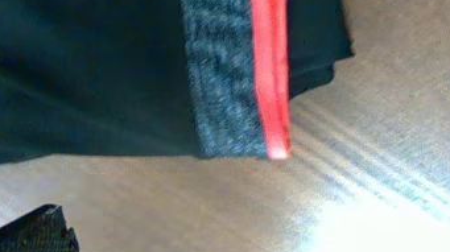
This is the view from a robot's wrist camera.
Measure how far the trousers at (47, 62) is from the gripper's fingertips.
Approximately 18.1 cm.
